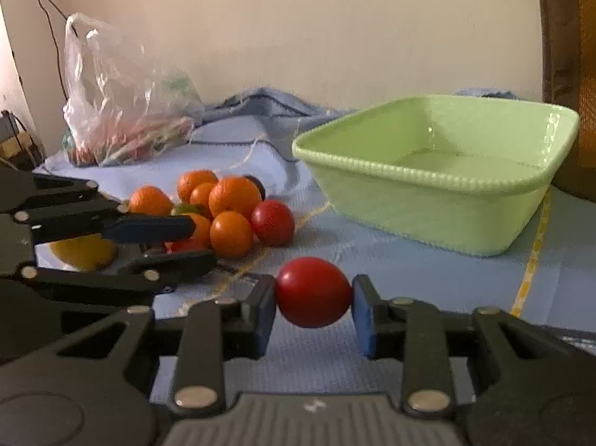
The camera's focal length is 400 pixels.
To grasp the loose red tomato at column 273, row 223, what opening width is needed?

In reality, the loose red tomato at column 273, row 223 is 3 centimetres wide.

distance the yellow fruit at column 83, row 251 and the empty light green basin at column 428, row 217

The actual distance between the yellow fruit at column 83, row 251 and the empty light green basin at column 428, row 217 is close to 24 centimetres.

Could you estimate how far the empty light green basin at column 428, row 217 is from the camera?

Along the camera's viewing axis, the empty light green basin at column 428, row 217 is 21 centimetres out.

